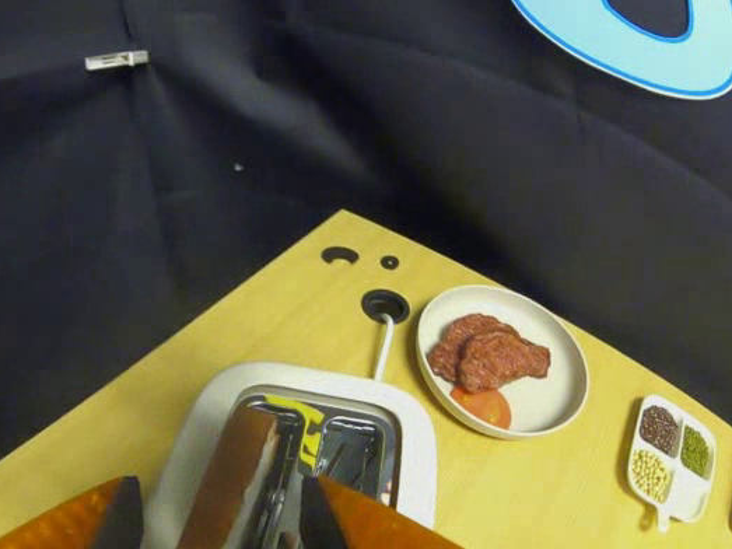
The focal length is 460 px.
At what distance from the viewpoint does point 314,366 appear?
432 mm

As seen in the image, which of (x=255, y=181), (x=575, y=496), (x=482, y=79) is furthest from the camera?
(x=255, y=181)

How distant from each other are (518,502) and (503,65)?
19.48 inches

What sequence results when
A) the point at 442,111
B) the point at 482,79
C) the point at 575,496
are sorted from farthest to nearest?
the point at 442,111 → the point at 482,79 → the point at 575,496

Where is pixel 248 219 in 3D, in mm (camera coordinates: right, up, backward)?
(-203, 114, -785)

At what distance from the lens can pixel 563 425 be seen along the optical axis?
15.61 inches

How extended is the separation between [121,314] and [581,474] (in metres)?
0.763

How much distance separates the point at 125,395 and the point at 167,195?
497 mm

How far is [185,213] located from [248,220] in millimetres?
115

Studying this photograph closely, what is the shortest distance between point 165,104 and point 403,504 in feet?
2.331

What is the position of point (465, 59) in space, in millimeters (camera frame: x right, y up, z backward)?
(131, 276, -465)

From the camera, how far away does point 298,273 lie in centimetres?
54.4

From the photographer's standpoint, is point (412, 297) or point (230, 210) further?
point (230, 210)

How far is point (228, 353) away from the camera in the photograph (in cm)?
41.8

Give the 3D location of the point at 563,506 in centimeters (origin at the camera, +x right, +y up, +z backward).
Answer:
(20.5, -23.3, -35.3)

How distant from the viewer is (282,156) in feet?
2.213

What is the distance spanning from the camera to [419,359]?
445mm

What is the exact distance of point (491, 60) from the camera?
1.483 feet

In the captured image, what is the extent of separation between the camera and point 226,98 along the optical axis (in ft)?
2.046

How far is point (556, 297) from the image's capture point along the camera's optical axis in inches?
23.40

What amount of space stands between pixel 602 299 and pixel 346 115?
434 mm

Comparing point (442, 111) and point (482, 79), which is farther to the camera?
point (442, 111)

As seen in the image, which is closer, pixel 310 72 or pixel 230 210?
pixel 310 72
